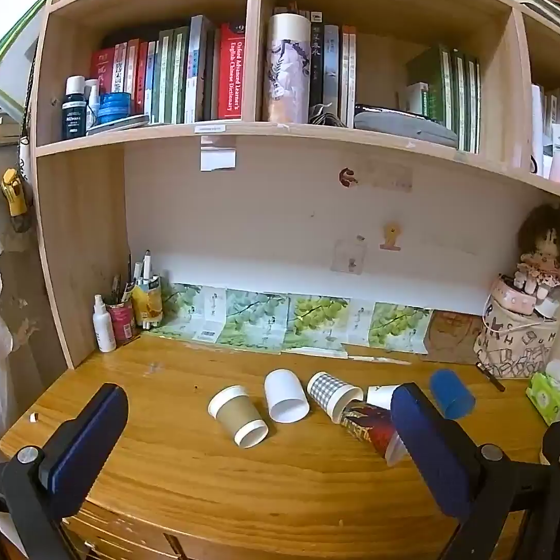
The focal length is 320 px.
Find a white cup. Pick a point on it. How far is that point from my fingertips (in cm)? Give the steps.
Where the fingertips would meet: at (255, 378), depth ~ 13.1 cm
White cup: at (285, 396), depth ~ 48.4 cm
Forward = object depth - fingertip depth = 48.4 - 13.1 = 35.3 cm
Right of the fingertips ~ 4.7 cm
Down from the fingertips ~ 12.6 cm
Straight-line distance = sqrt(forward**2 + right**2 + down**2) = sqrt(35.3**2 + 4.7**2 + 12.6**2) = 37.8 cm
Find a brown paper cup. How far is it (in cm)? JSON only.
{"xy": [237, 416], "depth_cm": 44.0}
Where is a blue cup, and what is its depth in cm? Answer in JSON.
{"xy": [451, 392], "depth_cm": 49.0}
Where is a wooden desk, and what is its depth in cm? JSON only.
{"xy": [255, 486], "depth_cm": 37.9}
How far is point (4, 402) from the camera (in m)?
0.455
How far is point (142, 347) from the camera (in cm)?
68.1
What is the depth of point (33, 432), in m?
0.404
